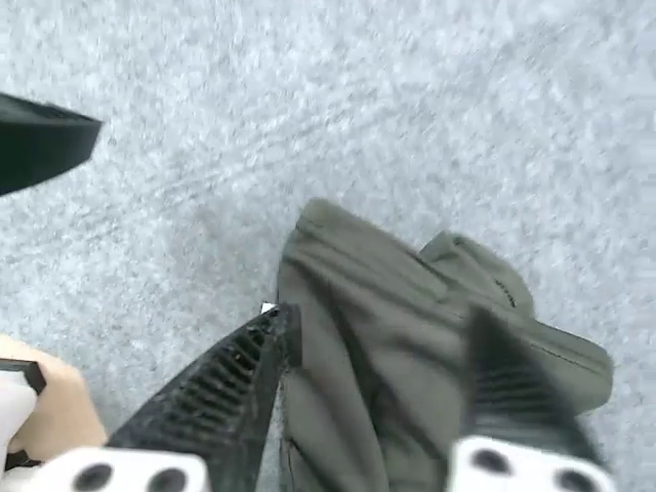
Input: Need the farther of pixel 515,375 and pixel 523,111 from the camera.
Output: Pixel 523,111
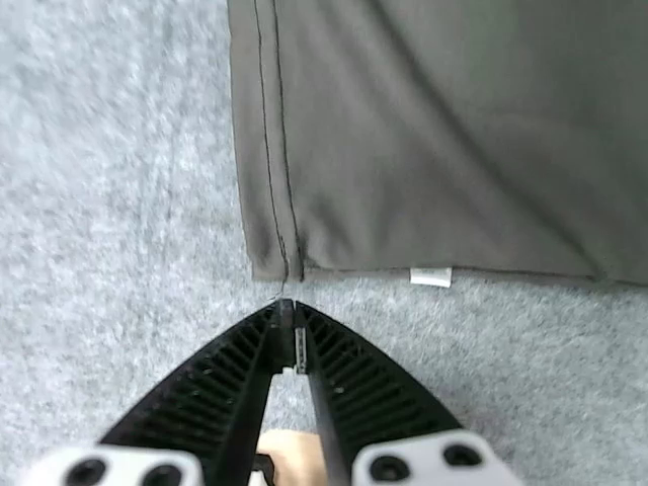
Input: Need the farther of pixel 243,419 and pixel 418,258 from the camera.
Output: Pixel 418,258
